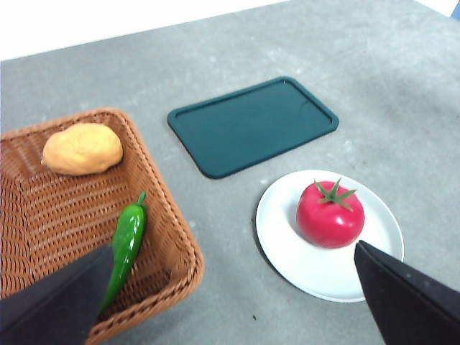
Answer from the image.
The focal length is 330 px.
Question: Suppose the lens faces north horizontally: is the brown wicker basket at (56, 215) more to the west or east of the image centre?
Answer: west

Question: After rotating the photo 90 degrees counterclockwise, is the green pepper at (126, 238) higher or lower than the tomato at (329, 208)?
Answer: lower

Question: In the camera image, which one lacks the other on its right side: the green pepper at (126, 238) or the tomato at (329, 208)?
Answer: the tomato

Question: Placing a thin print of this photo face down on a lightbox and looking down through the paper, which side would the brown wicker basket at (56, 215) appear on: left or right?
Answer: right

